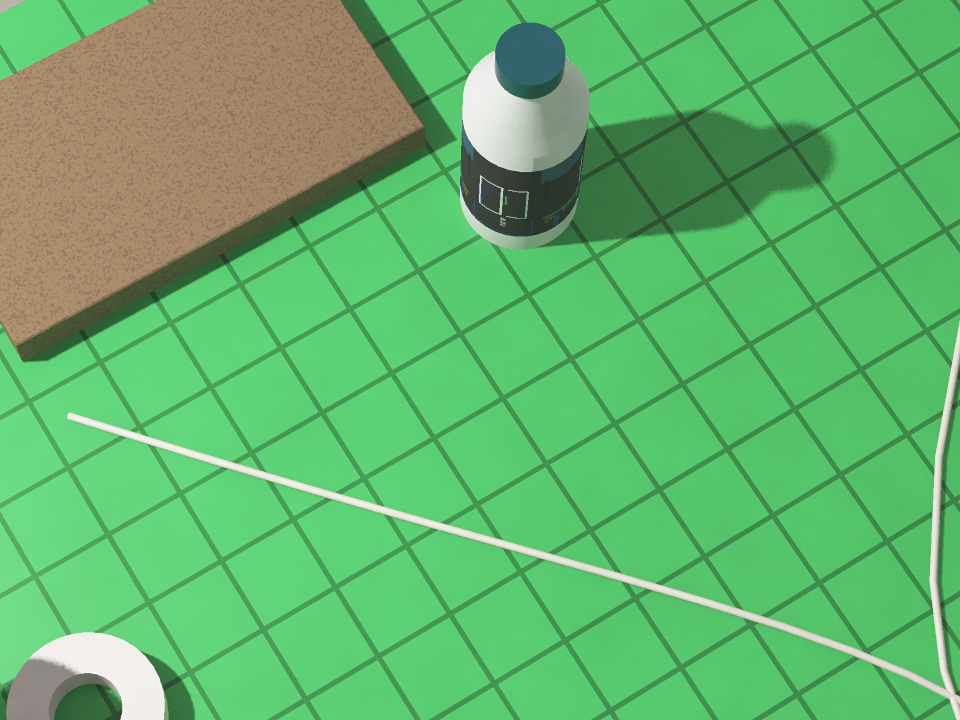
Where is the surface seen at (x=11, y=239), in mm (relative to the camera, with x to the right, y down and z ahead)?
(-216, -56, 1239)

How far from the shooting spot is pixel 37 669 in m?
1.17

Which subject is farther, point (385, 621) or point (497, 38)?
point (497, 38)

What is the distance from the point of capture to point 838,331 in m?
1.25

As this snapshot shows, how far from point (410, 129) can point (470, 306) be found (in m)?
0.09

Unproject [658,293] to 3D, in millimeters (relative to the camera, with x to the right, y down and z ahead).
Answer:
(84, -31, 1259)

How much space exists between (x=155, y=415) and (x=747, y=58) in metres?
0.34

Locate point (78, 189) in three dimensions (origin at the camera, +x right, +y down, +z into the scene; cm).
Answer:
(-18.6, -7.9, 124.9)

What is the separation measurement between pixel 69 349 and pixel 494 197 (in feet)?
0.69

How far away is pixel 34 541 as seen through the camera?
1210mm

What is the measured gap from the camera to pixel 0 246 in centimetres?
123.8

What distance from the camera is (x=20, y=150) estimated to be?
125.5 cm

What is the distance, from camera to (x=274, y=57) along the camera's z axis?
1.27 m

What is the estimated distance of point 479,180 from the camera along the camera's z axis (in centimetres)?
121.3

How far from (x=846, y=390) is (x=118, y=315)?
0.34 meters

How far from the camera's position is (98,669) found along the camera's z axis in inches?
46.07

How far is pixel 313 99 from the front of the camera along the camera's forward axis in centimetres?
126.8

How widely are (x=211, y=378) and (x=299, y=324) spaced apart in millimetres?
48

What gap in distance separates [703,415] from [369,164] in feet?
0.65
